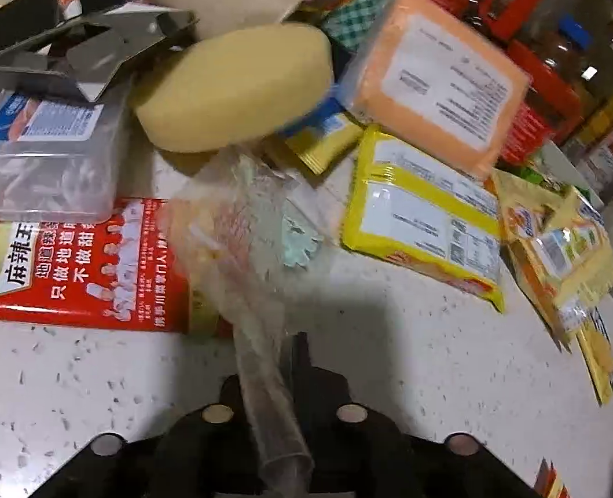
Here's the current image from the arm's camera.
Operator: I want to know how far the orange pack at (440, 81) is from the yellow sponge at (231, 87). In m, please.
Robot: about 0.133 m
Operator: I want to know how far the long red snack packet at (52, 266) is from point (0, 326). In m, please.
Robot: about 0.031 m
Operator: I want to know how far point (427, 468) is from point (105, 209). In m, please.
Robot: about 0.129 m
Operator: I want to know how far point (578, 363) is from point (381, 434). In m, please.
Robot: about 0.250 m
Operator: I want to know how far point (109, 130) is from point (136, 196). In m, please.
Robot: about 0.036 m
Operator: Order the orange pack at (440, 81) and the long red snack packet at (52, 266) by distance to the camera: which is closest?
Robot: the long red snack packet
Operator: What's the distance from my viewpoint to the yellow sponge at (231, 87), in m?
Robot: about 0.115 m
